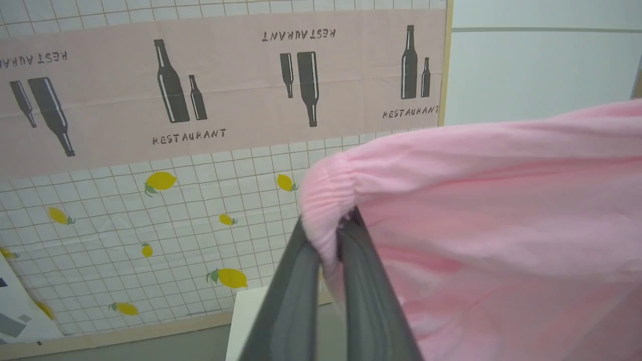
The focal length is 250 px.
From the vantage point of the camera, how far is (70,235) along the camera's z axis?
0.59 m

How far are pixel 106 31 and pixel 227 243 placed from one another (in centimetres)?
54.3

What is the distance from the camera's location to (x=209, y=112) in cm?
55.6

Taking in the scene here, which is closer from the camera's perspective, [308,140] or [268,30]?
[268,30]

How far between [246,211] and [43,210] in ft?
1.55

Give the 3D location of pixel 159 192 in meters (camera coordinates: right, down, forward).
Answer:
(-0.384, 0.052, 0.597)

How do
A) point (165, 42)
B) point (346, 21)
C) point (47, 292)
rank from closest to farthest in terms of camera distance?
point (165, 42), point (346, 21), point (47, 292)

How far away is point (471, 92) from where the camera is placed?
27.79 inches

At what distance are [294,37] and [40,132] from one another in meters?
0.58

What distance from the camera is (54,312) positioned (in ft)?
2.16

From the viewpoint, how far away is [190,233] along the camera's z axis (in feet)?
2.13

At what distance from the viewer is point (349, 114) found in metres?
0.62

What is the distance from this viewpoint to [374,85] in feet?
1.98

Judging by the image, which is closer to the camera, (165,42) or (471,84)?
(165,42)

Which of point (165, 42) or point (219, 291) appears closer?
point (165, 42)

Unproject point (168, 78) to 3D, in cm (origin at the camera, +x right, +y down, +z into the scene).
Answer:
(-31.3, -19.6, 51.7)

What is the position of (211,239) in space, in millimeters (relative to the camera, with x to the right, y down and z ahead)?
(-286, 183, 666)

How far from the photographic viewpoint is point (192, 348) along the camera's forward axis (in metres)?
0.73

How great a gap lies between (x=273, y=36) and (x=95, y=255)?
706mm

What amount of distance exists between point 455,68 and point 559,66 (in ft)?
1.25

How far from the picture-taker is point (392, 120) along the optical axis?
2.103 ft

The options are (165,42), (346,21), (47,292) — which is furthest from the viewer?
(47,292)

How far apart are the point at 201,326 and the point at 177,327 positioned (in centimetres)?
7.1
